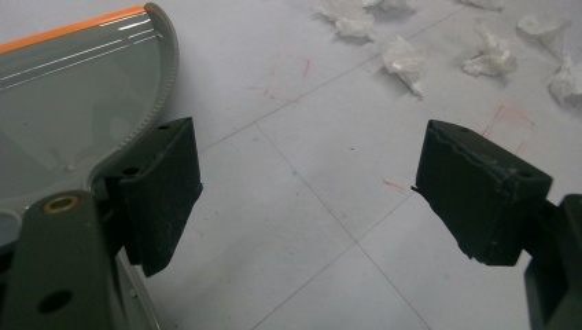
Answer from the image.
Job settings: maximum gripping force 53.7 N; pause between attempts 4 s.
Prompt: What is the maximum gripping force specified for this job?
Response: 53.7 N

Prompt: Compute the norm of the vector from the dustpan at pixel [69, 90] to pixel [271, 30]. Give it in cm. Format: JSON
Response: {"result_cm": 14}

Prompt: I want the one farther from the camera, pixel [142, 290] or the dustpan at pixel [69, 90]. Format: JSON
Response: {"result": "dustpan at pixel [69, 90]"}

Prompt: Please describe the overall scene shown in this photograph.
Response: Two dark gripper fingers extend into view above a pale surface marked with thin lines and reddish-orange marks. Several crumpled pieces of white, tissue-like material lie toward the upper right. On the left is a grey object resembling a dustpan, with an orange strip along its upper edge.

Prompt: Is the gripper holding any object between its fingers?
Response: No, the gripper is open and there is nothing held between its fingers.

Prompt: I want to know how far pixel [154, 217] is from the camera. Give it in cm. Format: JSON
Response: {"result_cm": 7}

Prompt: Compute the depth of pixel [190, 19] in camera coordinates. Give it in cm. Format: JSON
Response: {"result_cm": 23}

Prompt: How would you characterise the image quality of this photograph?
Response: The image is somewhat soft and grainy, with muted colours.

